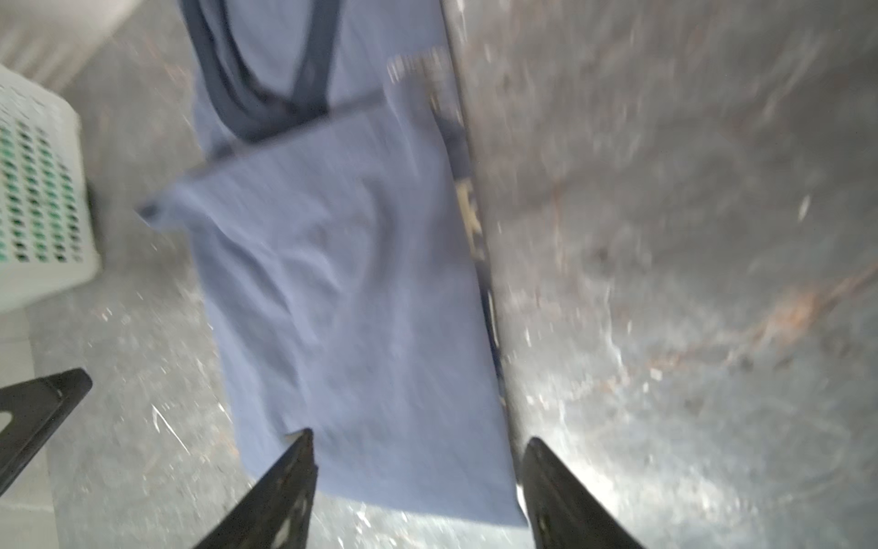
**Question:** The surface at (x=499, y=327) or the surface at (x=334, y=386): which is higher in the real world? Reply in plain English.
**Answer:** The surface at (x=334, y=386) is higher.

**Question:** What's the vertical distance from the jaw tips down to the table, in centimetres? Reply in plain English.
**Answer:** The tips are 8cm up.

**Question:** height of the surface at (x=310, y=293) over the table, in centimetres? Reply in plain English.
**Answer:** Its height is 3cm.

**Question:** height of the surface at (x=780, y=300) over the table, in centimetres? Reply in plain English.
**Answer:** Its height is 0cm.

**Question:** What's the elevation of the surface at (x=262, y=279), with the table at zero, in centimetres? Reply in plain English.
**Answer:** It's 2cm up.

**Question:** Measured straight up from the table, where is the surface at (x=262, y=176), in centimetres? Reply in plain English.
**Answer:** Its height is 3cm.

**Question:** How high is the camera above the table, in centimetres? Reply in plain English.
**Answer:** It's 17cm up.

